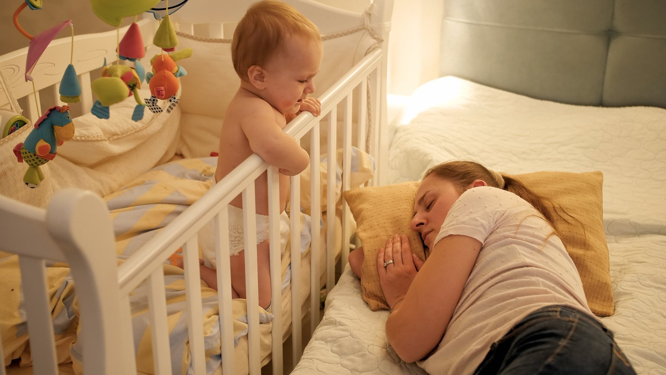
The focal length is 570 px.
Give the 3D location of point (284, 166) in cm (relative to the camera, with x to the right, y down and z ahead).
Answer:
(-10, -4, 114)

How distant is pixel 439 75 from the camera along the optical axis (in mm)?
2668

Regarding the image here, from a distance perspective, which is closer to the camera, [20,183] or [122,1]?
[122,1]

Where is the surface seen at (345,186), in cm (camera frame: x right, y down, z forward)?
(4, 0, 163)

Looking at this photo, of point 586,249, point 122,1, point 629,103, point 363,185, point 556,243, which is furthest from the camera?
point 629,103

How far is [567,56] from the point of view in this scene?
7.77ft

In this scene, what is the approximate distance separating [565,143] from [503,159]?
0.86ft

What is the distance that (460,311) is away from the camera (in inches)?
42.3

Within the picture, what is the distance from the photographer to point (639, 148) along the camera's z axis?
2076 millimetres

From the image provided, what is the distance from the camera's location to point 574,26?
2.32 m

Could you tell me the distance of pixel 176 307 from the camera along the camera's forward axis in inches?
46.0

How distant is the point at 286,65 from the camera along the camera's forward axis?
1.23 meters

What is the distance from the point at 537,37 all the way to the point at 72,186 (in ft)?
6.19

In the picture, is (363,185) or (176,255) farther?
(363,185)

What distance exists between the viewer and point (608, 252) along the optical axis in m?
1.43

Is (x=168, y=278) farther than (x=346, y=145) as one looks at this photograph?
No

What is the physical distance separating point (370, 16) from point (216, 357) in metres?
1.15

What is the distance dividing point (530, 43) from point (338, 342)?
67.4 inches

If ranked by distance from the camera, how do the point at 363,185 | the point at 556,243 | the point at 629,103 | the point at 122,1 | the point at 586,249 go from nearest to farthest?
the point at 122,1
the point at 556,243
the point at 586,249
the point at 363,185
the point at 629,103

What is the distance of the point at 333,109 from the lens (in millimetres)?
1447

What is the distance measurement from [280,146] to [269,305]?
1.33 feet

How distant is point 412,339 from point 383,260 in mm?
322

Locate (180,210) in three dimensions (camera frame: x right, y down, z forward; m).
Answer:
(-0.43, 0.06, 1.61)
